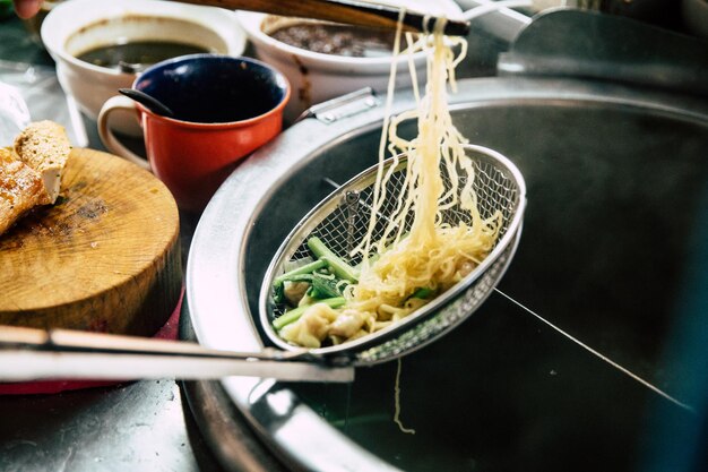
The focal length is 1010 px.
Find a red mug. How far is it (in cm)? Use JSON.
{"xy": [200, 120], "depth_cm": 65.4}
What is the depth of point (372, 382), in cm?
60.7
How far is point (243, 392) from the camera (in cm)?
46.5
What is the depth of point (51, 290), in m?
0.505
